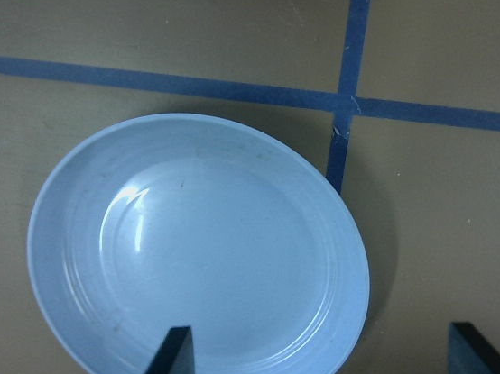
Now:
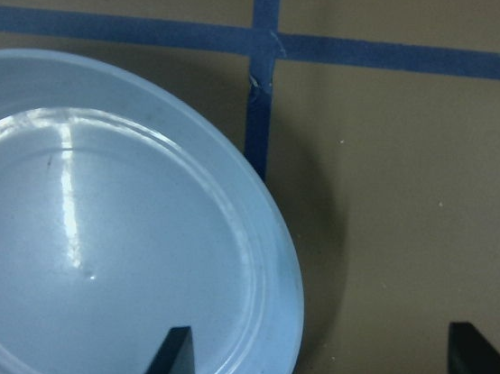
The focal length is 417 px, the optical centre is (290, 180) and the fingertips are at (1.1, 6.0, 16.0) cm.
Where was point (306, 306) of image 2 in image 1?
[370, 294]
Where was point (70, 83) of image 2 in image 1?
[205, 132]
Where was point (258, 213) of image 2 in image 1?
[335, 224]
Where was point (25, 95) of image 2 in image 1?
[174, 141]
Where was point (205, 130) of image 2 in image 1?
[301, 164]
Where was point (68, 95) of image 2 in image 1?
[202, 139]
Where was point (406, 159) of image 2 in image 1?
[445, 187]
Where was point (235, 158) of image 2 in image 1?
[323, 183]
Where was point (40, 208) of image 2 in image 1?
[171, 217]
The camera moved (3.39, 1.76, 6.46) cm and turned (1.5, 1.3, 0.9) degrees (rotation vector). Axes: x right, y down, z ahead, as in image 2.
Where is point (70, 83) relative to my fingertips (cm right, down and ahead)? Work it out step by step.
Same point in image 1: (205, 132)
Lens distortion: small
Without the rotation = (205, 132) rotated by (-1.5, -1.3, -0.9) degrees = (195, 144)
Shift in x = 195 - 70 = 125 px
Pixels from centre = 195 - 290 = -95 px
Depth = (focal length × move right - pixels from centre × move ahead) / shift = (417 × 3.39 - (-95) × 6.46) / 125 = (1413.63 - (-613.7)) / 125 = 2027.33 / 125 = 16.2 cm
Right of the camera = (x - centre x) × depth / focal length = (70 - 290) × 16.2 / 417 = -8.5 cm
Down from the camera = (y - centre y) × depth / focal length = (83 - 180) × 16.2 / 417 = -3.8 cm
From the fingertips = (right, down, depth) - fingertips = (-8.5, -3.8, 16.2) - (1.1, 6.0, 16.0) = (-9.6, -9.8, 0.2) cm
Is that point where the fingertips would close? no
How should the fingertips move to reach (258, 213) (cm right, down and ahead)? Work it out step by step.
Same point in image 1: (335, 224)
Lens distortion: small
Without the rotation = (335, 224) rotated by (-1.5, -1.3, -0.9) degrees = (326, 234)
Shift in x = 326 - 258 = 68 px
Pixels from centre = 326 - 290 = 36 px
Depth = (focal length × move right - pixels from centre × move ahead) / shift = (417 × 3.39 - 36 × 6.46) / 68 = (1413.63 - 232.56) / 68 = 1181.07 / 68 = 17.4 cm
Right of the camera = (x - centre x) × depth / focal length = (258 - 290) × 17.4 / 417 = -1.3 cm
Down from the camera = (y - centre y) × depth / focal length = (213 - 180) × 17.4 / 417 = 1.4 cm
From the fingertips = (right, down, depth) - fingertips = (-1.3, 1.4, 17.4) - (1.1, 6.0, 16.0) = (-2.4, -4.6, 1.4) cm
Is that point where the fingertips would close? no
